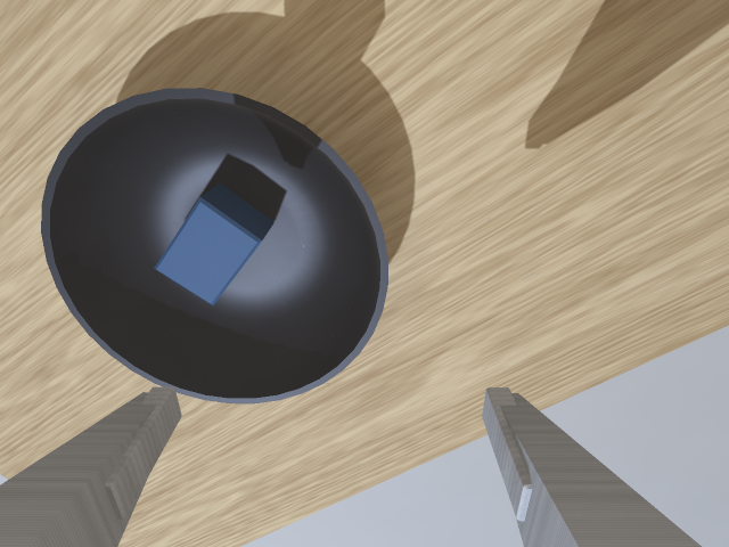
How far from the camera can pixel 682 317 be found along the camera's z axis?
0.20 meters

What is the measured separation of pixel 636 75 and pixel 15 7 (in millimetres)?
231

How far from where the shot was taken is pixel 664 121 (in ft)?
0.53

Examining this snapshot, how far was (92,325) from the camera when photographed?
16.5 centimetres

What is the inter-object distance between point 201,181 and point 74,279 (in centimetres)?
6.2

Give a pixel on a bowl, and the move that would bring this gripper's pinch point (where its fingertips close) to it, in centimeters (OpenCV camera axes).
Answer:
(279,292), offset (-3.1, -2.5, 8.6)

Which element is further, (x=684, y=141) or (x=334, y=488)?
(x=334, y=488)

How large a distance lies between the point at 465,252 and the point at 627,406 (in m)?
0.14

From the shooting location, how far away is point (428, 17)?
149 mm

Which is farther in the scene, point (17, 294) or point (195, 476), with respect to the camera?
point (195, 476)

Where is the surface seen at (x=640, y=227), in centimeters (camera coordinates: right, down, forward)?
(12.2, -2.0, 18.2)

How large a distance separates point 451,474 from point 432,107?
0.695 ft

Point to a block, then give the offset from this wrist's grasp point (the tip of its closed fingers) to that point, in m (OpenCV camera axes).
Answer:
(213, 243), offset (-0.049, -0.045, 0.049)

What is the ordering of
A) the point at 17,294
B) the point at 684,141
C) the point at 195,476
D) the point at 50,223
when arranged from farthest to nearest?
the point at 195,476 → the point at 17,294 → the point at 684,141 → the point at 50,223

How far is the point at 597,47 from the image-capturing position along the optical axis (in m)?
0.15

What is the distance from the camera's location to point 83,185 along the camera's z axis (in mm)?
150

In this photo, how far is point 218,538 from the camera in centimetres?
28.3

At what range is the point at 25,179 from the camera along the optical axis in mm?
177

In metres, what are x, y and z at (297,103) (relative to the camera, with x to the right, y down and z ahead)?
(-0.026, -0.067, 0.162)
